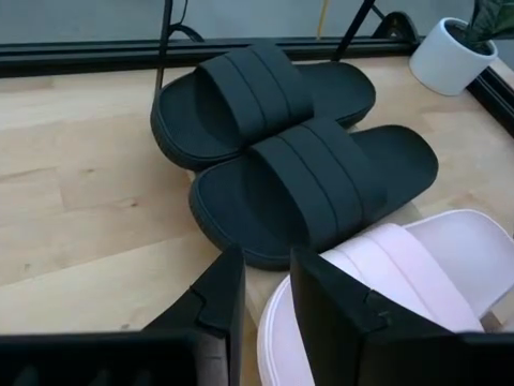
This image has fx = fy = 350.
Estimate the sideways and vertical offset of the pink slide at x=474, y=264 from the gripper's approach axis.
Aligning the claw with the pink slide at x=474, y=264 in the gripper frame takes 16.9 cm to the right and 8.1 cm down.
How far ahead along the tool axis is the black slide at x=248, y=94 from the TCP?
Something like 18.2 cm.
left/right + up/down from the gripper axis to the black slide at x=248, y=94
To center the black slide at x=248, y=94 on the tool axis, the gripper moves 0.1 cm to the left and 3.8 cm up.
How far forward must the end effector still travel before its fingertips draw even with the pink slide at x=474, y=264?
Approximately 13.0 cm.
